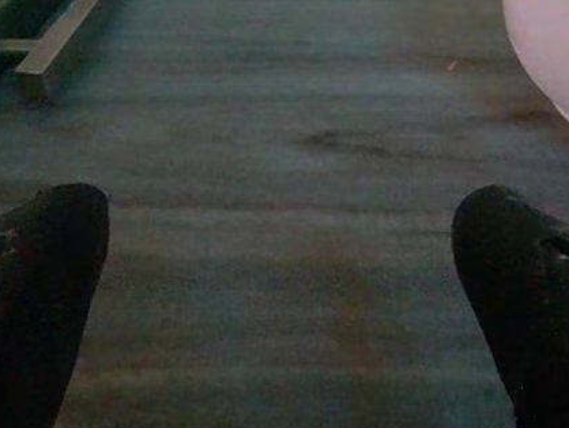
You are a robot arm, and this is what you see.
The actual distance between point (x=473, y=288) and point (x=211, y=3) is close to 22.5 cm.
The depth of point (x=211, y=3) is 27.4 cm.
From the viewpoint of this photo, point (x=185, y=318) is 13.5 cm away.
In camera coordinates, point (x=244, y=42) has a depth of 24.4 cm.
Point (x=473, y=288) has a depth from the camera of 9.5 cm.
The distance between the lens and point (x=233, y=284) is 14.4 cm.
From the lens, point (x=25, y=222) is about 7.7 cm away.
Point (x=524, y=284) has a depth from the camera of 7.8 cm.
